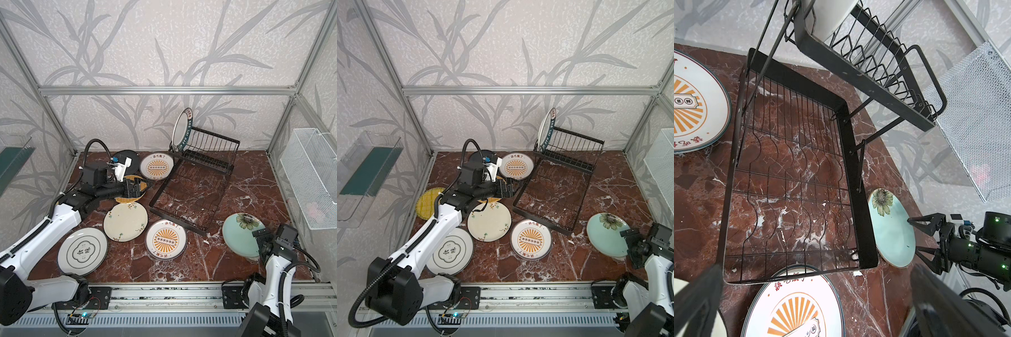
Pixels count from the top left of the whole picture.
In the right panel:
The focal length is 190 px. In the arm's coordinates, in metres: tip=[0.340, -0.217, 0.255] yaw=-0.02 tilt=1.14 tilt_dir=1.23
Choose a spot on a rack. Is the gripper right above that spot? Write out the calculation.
Rack: at (856, 181)
Going straight down, the gripper lands at: (714, 291)
Offset right in the image ≈ 0.251 m
Offset up in the image ≈ 0.214 m
Image right, in the arm's axes = (cos(yaw), sin(yaw)) = (cos(-0.02), sin(-0.02)) = (1.000, -0.020)
Image up, in the arm's axes = (-sin(yaw), cos(yaw)) = (0.020, 1.000)
Move = offset right · image right + offset up · image up = 0.251 · (1.000, -0.020) + 0.214 · (0.020, 1.000) = (0.255, 0.209) m
Goal = tip + move = (0.340, -0.217) + (0.255, 0.209) = (0.595, -0.008) m
Distance to move = √(0.255² + 0.209²) = 0.330 m
Lined up (within 0.02 m)? 0.330 ≥ 0.02, so no
